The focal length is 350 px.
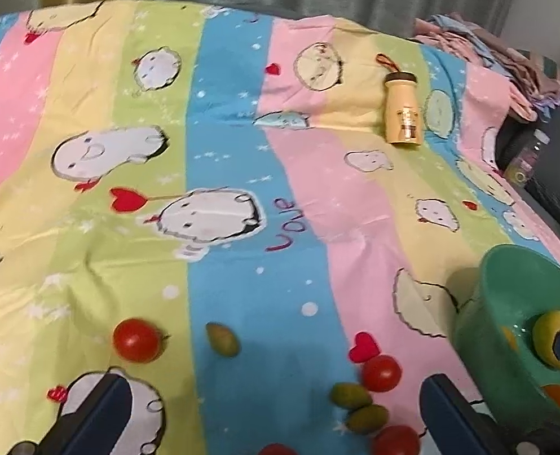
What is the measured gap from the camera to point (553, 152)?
63.5cm

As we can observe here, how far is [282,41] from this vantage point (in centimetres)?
55.6

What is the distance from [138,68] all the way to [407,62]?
0.508 metres

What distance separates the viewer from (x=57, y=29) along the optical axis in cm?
43.1

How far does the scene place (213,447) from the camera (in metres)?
0.179

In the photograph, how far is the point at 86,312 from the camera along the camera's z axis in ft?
0.714

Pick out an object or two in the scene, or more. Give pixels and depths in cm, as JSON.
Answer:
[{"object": "small green fruits", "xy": [224, 339], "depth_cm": 23.2}, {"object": "bottle", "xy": [402, 109], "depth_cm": 57.5}, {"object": "tomatoes", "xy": [137, 340], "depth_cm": 20.6}]

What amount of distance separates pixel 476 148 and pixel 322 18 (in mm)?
471

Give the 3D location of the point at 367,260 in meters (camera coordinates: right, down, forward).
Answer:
(0.079, 0.029, 0.302)

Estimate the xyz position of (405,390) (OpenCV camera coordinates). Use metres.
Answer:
(0.092, 0.116, 0.220)

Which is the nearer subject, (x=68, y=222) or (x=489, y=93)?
(x=68, y=222)

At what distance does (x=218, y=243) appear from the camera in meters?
0.286

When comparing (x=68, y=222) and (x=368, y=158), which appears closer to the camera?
(x=68, y=222)

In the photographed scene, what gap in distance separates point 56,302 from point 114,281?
49mm

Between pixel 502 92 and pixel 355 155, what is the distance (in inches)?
18.46

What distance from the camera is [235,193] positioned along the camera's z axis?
0.370 meters

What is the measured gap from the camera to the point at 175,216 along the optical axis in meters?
0.319
